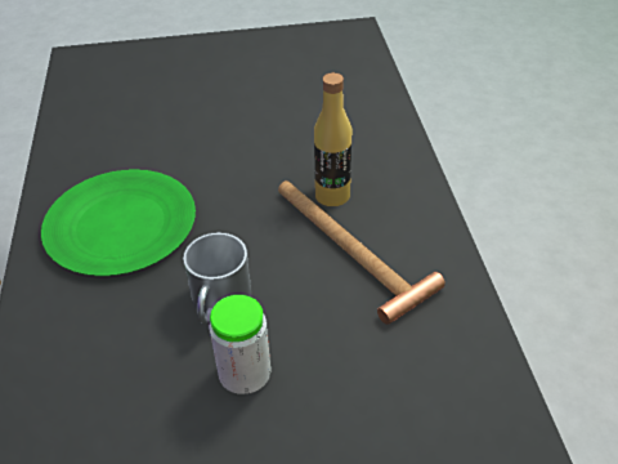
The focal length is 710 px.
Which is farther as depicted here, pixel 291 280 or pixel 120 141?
pixel 120 141

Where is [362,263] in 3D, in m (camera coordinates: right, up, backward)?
(0.081, -0.048, -1.085)

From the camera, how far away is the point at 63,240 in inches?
44.87

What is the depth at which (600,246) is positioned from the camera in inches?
91.19

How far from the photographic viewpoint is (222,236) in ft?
3.382

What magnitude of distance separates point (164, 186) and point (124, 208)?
0.078m

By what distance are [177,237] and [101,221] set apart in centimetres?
14.5

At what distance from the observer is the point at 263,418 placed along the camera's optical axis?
917 millimetres

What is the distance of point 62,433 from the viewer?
0.907 meters

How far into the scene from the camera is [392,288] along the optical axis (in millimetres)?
1046

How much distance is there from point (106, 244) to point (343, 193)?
394 mm

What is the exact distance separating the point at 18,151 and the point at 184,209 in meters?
1.826

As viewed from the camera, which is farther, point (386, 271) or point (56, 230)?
point (56, 230)

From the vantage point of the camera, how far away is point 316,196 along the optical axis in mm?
1211

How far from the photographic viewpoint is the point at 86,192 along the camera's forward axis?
1.219 m

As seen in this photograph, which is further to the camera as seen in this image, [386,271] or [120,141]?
[120,141]

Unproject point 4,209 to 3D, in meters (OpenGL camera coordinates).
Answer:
(-1.075, 0.080, -2.504)
